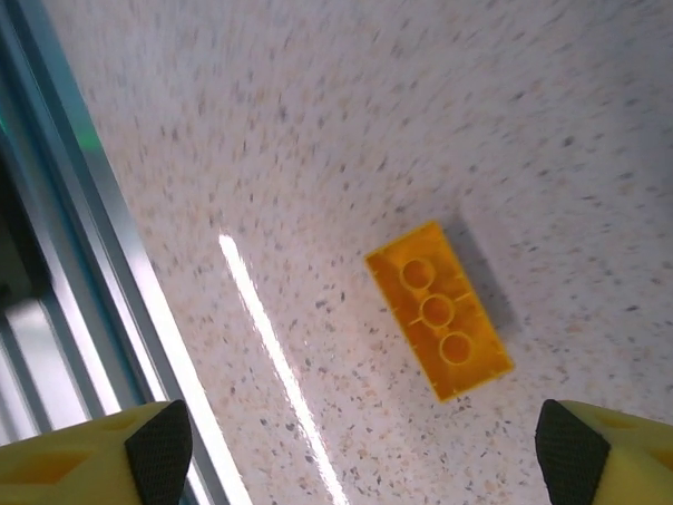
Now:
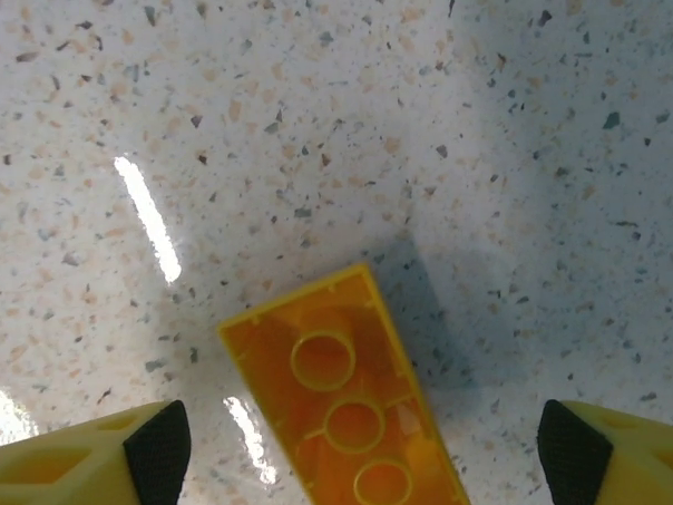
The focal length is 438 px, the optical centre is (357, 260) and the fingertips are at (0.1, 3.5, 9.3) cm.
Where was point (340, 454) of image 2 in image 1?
[431, 330]
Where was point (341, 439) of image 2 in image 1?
[431, 320]
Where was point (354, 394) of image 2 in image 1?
[436, 292]
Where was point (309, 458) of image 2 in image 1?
[414, 332]
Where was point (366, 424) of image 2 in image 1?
[443, 310]
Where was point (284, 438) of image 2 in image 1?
[400, 318]
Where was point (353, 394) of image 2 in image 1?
[435, 292]
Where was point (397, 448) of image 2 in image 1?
[462, 325]
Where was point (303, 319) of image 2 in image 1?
[406, 251]
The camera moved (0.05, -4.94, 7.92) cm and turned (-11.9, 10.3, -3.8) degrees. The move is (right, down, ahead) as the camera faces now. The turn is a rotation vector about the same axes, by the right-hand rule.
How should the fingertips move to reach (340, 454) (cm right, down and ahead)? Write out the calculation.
Same point in image 1: (431, 330)
Lens distortion: small
Without the rotation = (431, 330) rotated by (11.9, -10.3, 3.8) degrees = (349, 240)
Shift in y = 240 − 454 = -214 px
Pixels from centre = 240 − 260 = -20 px
Depth = (focal length × move down − pixels from centre × move ahead) / shift = (438 × (-4.94) − (-20) × 7.92) / (-214) = (-2163.72 − (-158.4)) / (-214) = -2005.32 / (-214) = 9.4 cm
Right of the camera = (x − centre x) × depth / focal length = (340 − 357) × 9.4 / 438 = -0.4 cm
Down from the camera = (y − centre y) × depth / focal length = (454 − 260) × 9.4 / 438 = 4.2 cm
Offset = (right, down, depth) − fingertips = (-0.4, 4.2, 9.4) − (0.1, 3.5, 9.3) = (-0.5, 0.7, 0.1) cm
Between the fingers? yes
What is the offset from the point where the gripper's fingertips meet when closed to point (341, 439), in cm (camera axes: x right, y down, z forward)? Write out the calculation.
Same point in image 1: (431, 320)
Lens distortion: small
Without the rotation = (431, 320) rotated by (11.9, -10.3, 3.8) degrees = (350, 230)
Shift in y = 230 − 439 = -209 px
Pixels from centre = 230 − 260 = -30 px
Depth = (focal length × move down − pixels from centre × move ahead) / shift = (438 × (-4.94) − (-30) × 7.92) / (-209) = (-2163.72 − (-237.6)) / (-209) = -1926.12 / (-209) = 9.2 cm
Right of the camera = (x − centre x) × depth / focal length = (341 − 357) × 9.2 / 438 = -0.3 cm
Down from the camera = (y − centre y) × depth / focal length = (439 − 260) × 9.2 / 438 = 3.8 cm
Offset = (right, down, depth) − fingertips = (-0.3, 3.8, 9.2) − (0.1, 3.5, 9.3) = (-0.4, 0.3, -0.1) cm
Between the fingers? yes
